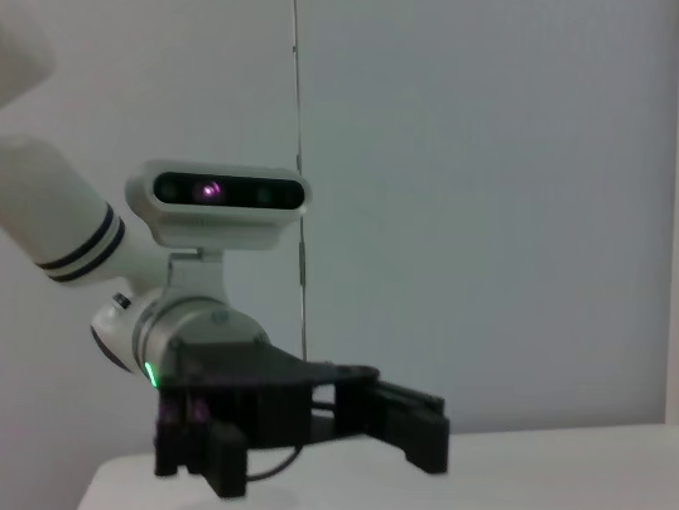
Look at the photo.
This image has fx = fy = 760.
75 inches — is the surface at (550, 405) closer than that to the camera? Reply YES or NO.
Answer:
YES
Report the depth value at the surface at (558, 487).
Answer:
25.3 inches
Camera-to-surface at (391, 17) range?
Answer:
28.8 inches
how far away is the surface at (471, 25) from the camera in this shot
Answer:
29.3 inches
How much distance separates the camera from the surface at (4, 499)?
Answer:
29.0 inches
How far into the scene is the surface at (8, 383), counting from the camera?
Answer:
28.6 inches
